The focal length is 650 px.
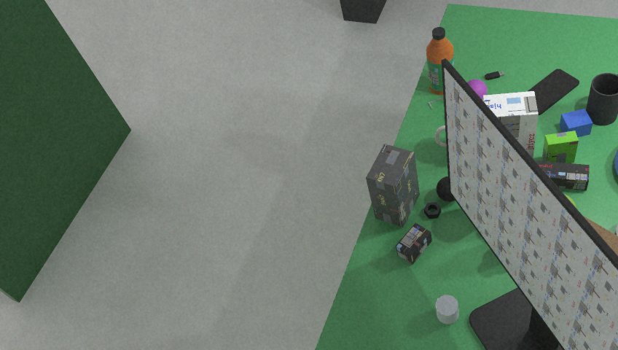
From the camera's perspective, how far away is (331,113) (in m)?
2.57

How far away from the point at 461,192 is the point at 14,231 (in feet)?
5.55

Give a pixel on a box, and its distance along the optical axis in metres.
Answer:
(560, 147), 1.393 metres

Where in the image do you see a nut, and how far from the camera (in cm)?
(431, 206), 143.7 cm

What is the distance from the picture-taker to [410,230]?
137.5 centimetres

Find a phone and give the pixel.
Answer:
(553, 89)

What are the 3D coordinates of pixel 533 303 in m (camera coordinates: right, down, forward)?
(0.385, 0.221, 1.111)

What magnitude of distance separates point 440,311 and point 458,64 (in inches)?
27.87

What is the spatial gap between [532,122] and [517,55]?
1.172 feet

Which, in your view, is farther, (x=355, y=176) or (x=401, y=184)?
(x=355, y=176)

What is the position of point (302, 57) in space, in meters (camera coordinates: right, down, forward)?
(-0.027, -0.506, 2.792)

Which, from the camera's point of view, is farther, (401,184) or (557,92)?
(557,92)

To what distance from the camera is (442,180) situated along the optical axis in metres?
1.42

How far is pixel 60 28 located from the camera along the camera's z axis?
2.28m

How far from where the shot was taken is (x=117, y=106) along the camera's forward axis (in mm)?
2858

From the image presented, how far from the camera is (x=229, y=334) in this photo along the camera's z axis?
210.8 centimetres

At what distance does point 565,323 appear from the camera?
100.6cm

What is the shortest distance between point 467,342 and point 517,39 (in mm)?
837

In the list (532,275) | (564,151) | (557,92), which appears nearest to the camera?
(532,275)

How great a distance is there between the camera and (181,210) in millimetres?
2445
